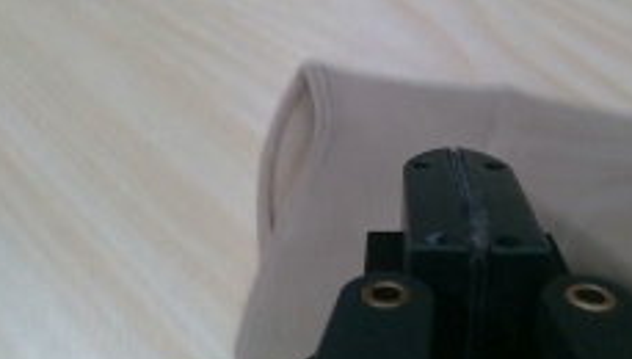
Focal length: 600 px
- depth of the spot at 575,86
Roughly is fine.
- ~6 inches.
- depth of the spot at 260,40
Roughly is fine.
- ~8 inches.
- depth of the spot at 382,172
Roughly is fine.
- ~6 inches.
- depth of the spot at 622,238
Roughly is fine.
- ~5 inches.
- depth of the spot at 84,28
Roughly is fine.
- ~8 inches.
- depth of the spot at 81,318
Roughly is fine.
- ~6 inches.
